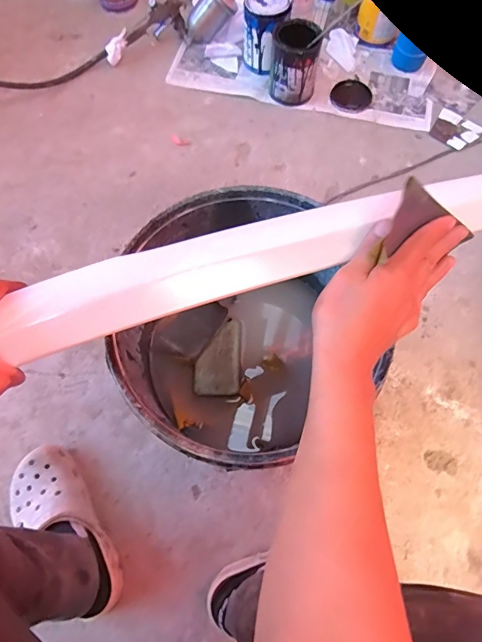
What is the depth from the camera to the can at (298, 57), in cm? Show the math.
Edges: (299, 18), (290, 106)
True size parallel to the image plane ~ 19.4 cm
Apparent size = sqrt((299 - 290)**2 + (106 - 18)**2) = 88 px
Focal length ~ 420 px
Depth = focal length * true size / apparent size = 420 * 19.4 / 88 = 92.6 cm
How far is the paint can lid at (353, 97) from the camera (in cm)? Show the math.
Edges: (329, 95), (372, 95)
True size parallel to the image plane ~ 10.0 cm
Apparent size = 372 - 329 = 43 px
Depth = focal length * true size / apparent size = 420 * 10.0 / 43 = 97.7 cm
